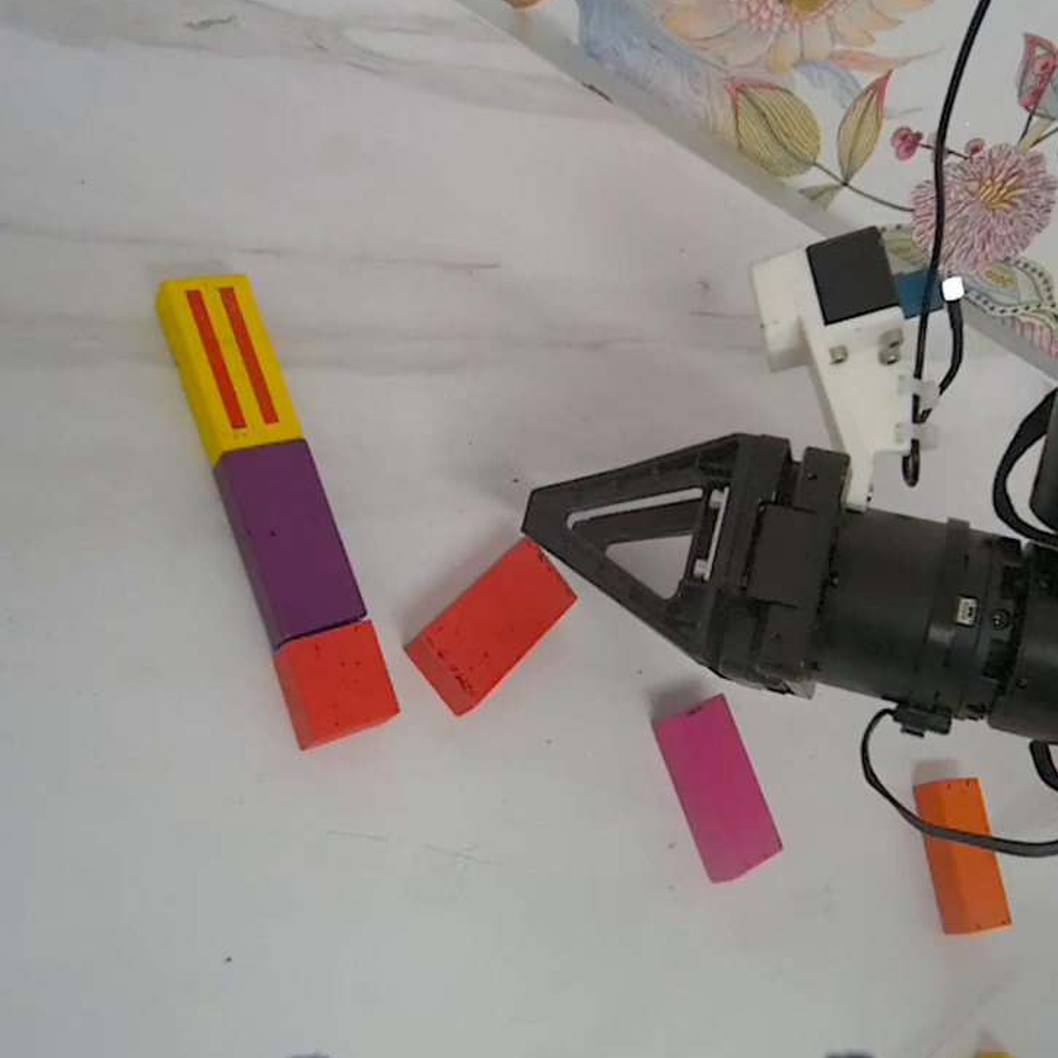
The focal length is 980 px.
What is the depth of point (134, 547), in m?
0.298
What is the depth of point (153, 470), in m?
0.309
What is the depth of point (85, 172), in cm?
32.7
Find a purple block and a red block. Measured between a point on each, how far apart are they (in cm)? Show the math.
Purple block: at (298, 569), depth ≈ 30.8 cm
Red block: at (327, 667), depth ≈ 30.1 cm
Offset in the image plane ≈ 3.0 cm
Depth offset = 30.8 - 30.1 = 0.7 cm
Straight-line distance = sqrt(offset in the image plane^2 + depth offset^2) = sqrt(3.0^2 + 0.7^2) = 3.1 cm
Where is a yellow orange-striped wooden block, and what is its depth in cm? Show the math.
Pixel: (221, 345)
Edges: (199, 279), (255, 445)
Apparent size = sqrt((255 - 199)^2 + (445 - 279)^2) = 175 px
Physical size ≈ 5.6 cm
Depth = focal length * physical size / apparent size = 980 * 5.6 / 175 = 31.4 cm
